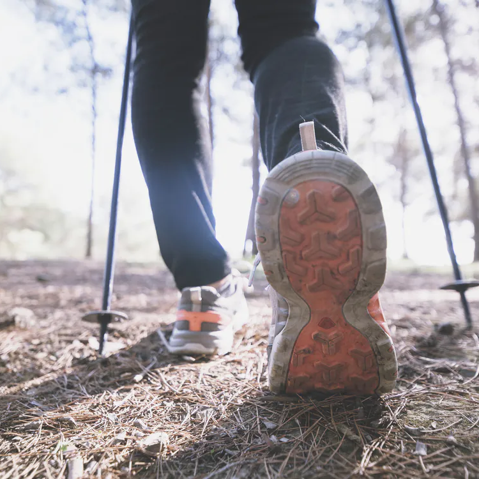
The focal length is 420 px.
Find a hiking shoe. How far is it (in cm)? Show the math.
Pixel: (324, 276)
Edge pixels: (308, 131), (336, 391)
Apparent span = √((336 − 308)² + (391 − 131)²) = 262 px
Actual span ≈ 23.1 cm
Depth = focal length × actual span ÷ apparent span = 420 × 23.1 ÷ 262 = 37.0 cm
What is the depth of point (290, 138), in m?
0.437
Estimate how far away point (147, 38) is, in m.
0.540
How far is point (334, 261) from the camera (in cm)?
36.9
